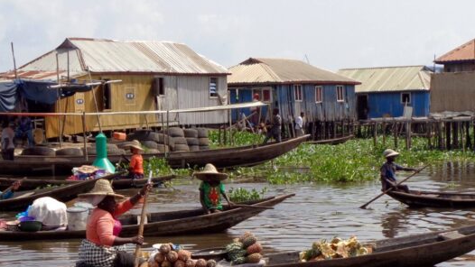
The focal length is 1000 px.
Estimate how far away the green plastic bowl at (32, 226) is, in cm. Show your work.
Opposite edges: (17, 226), (42, 226)
Actual size ≈ 35.7 cm
Apparent size = 42 - 17 = 25 px
Depth = focal length · actual size / apparent size = 1000 · 35.7 / 25 = 1428.0 cm
